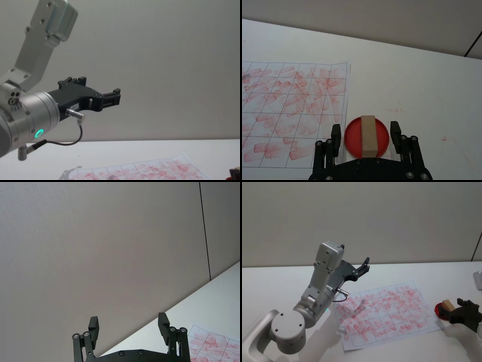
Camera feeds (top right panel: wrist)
Question: The spot at pixel (282, 129) and the white table located at (422, 86): distance?
A. 24.6 cm
B. 9.3 cm
C. 40.1 cm
D. 15.1 cm
Answer: A. 24.6 cm

Question: I want to know how far the white table located at (422, 86) is from the camera.
A. 103.3 cm
B. 27.2 cm
C. 66.2 cm
D. 42.5 cm
Answer: B. 27.2 cm

Question: quick check: the spot at pixel (470, 156) or the spot at pixel (453, 120) closer to cam?
A. the spot at pixel (470, 156)
B. the spot at pixel (453, 120)
Answer: A. the spot at pixel (470, 156)

